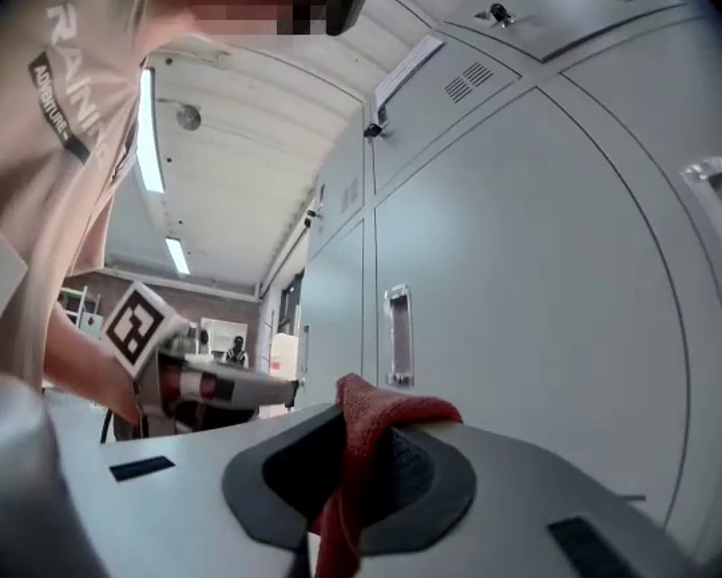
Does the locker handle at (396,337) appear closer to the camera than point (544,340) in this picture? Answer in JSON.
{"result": false}
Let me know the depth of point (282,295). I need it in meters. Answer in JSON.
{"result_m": 3.937}
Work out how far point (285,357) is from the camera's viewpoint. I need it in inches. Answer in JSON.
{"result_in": 56.1}
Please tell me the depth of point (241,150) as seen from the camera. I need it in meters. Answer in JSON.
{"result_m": 1.563}
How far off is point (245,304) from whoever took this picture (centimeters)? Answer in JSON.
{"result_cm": 425.7}
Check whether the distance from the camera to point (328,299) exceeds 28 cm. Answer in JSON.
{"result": true}
